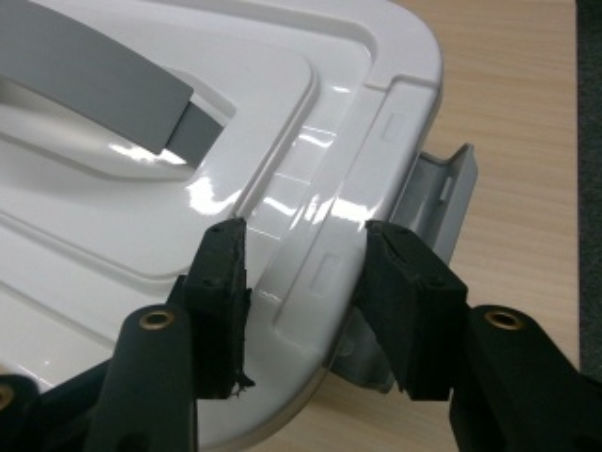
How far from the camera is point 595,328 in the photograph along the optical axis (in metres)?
0.841

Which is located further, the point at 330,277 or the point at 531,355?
the point at 330,277

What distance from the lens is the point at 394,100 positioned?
0.529ft

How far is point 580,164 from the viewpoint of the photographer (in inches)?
40.48

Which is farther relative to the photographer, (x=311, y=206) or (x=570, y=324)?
(x=570, y=324)

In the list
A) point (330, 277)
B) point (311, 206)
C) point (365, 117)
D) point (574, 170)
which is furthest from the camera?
point (574, 170)

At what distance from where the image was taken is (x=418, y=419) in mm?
208

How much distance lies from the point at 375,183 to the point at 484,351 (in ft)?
0.250

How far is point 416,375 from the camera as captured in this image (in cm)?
7.6

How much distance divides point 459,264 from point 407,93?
12.4cm

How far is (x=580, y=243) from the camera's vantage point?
3.055ft

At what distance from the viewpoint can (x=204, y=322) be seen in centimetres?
7.2

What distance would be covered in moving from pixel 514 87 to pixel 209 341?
0.325 m

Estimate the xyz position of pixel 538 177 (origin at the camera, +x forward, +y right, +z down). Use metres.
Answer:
(0.274, 0.152, -0.031)

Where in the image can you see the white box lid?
(155, 206)

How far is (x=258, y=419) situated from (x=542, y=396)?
58 mm

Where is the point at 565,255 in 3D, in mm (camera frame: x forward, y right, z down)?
(246, 151, 17)

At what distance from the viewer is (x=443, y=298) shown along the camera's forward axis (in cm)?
7.2
